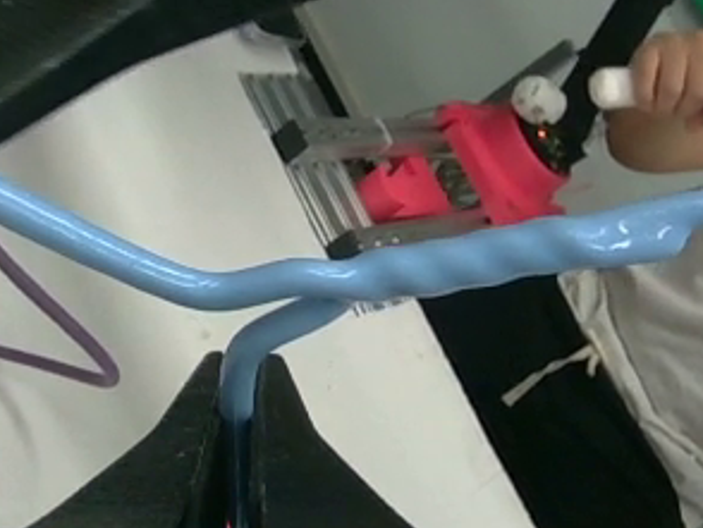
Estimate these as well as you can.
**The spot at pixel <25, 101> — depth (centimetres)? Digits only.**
9.7

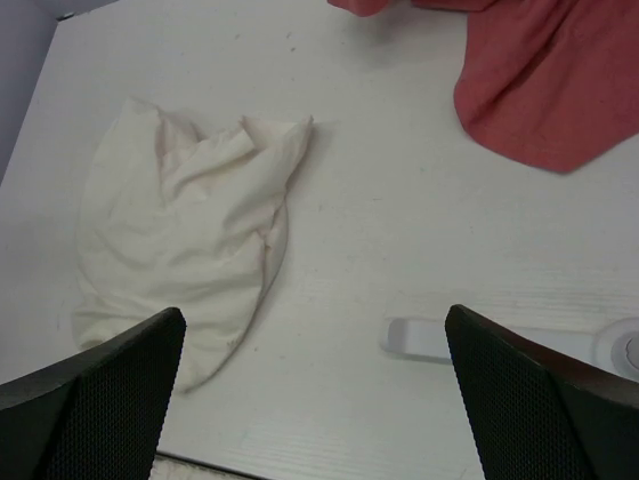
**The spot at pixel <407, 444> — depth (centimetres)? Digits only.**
36.8

